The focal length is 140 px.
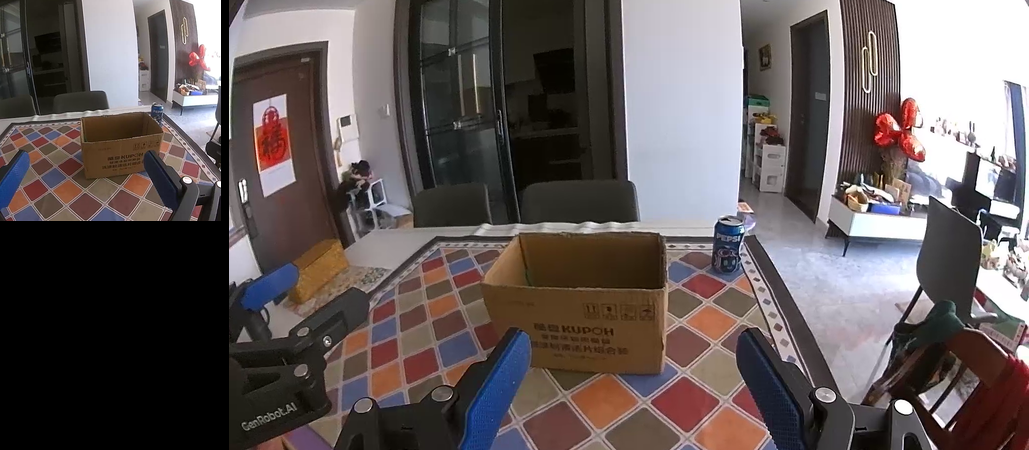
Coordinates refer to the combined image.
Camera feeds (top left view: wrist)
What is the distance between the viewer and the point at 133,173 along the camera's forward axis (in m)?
0.42

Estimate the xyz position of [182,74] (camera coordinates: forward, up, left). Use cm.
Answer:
(251.1, 73.1, -151.4)

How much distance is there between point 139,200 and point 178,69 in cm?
272.6

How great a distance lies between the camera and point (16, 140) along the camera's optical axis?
0.57 m

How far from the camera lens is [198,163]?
1.399 feet

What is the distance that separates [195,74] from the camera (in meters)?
2.46

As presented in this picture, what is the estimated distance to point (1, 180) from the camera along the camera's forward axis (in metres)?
0.06

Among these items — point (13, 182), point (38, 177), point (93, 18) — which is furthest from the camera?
point (93, 18)

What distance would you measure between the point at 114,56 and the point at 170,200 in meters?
1.59

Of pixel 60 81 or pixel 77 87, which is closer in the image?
pixel 77 87

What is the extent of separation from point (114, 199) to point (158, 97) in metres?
3.40

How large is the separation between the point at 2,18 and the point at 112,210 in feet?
7.26

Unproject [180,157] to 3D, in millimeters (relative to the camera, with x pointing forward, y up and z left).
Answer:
(472, -177, -279)

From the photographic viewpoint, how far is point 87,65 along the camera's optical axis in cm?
149.2

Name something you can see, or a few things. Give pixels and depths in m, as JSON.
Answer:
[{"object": "checkered tablecloth", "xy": [66, 201], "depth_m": 0.311}, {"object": "open brown cardboard box", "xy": [120, 143], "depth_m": 0.348}, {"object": "blue Pepsi can", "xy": [157, 113], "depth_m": 0.662}]

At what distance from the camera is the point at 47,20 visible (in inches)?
82.69

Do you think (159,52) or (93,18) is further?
(159,52)

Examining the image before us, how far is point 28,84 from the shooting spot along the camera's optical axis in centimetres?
153.9
